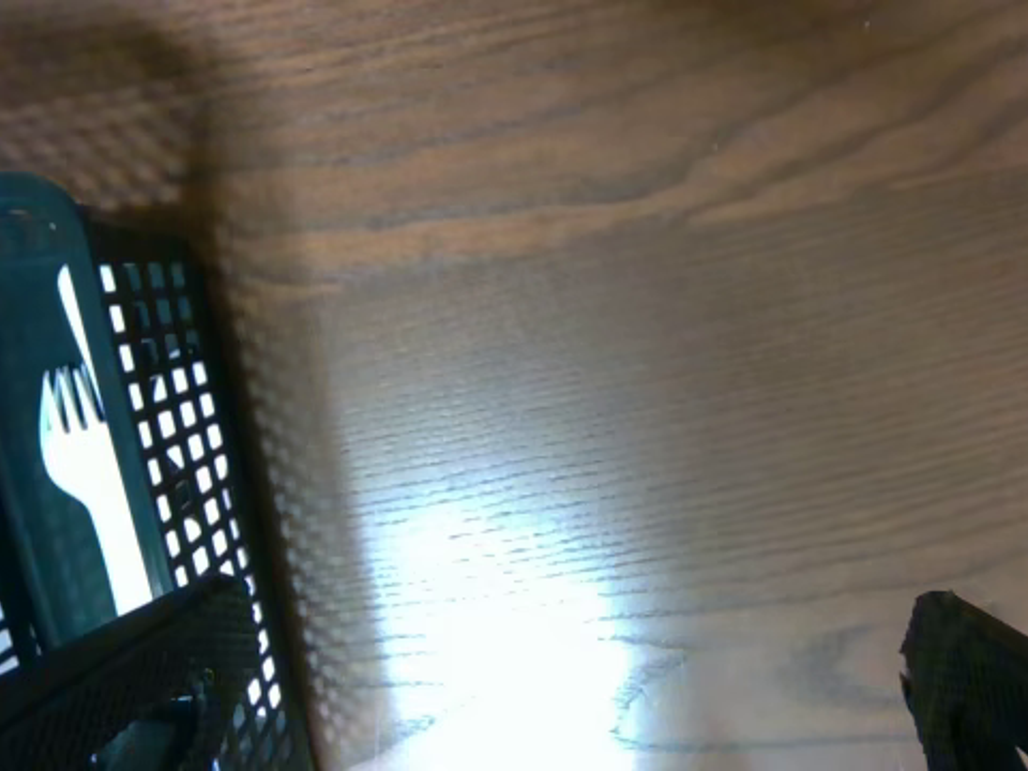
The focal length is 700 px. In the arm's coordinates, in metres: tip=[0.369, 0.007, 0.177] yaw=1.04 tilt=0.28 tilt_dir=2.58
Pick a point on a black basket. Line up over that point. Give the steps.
Black basket: at (3, 579)
Where the gripper would land: (571, 400)
Gap right in the picture ≈ -0.230 m
Gap up in the picture ≈ -0.072 m
Picture right, in the arm's axes = (cos(yaw), sin(yaw)) = (cos(1.04), sin(1.04)) = (0.506, 0.862)
Picture up, in the arm's axes = (-sin(yaw), cos(yaw)) = (-0.862, 0.506)
Move = gap right × picture right + gap up × picture up = -0.230 × (0.506, 0.862) + (-0.072) × (-0.862, 0.506) = (-0.054, -0.235) m
Goal = tip + move = (0.369, 0.007) + (-0.054, -0.235) = (0.315, -0.228) m
Distance to move = √((-0.054)² + (-0.235)²) = 0.241 m
Lined up before moving (within 0.02 m)? 0.241 ≥ 0.02, so no
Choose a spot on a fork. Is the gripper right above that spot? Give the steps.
Fork: at (73, 429)
Where the gripper would land: (571, 400)
Gap right in the picture ≈ -0.196 m
Gap up in the picture ≈ -0.011 m
Picture right, in the arm's axes = (cos(yaw), sin(yaw)) = (cos(1.04), sin(1.04)) = (0.506, 0.862)
Picture up, in the arm's axes = (-sin(yaw), cos(yaw)) = (-0.862, 0.506)
Move = gap right × picture right + gap up × picture up = -0.196 × (0.506, 0.862) + (-0.011) × (-0.862, 0.506) = (-0.090, -0.175) m
Goal = tip + move = (0.369, 0.007) + (-0.090, -0.175) = (0.279, -0.168) m
Distance to move = √((-0.090)² + (-0.175)²) = 0.197 m
Lined up (within 0.02 m)? 0.197 ≥ 0.02, so no
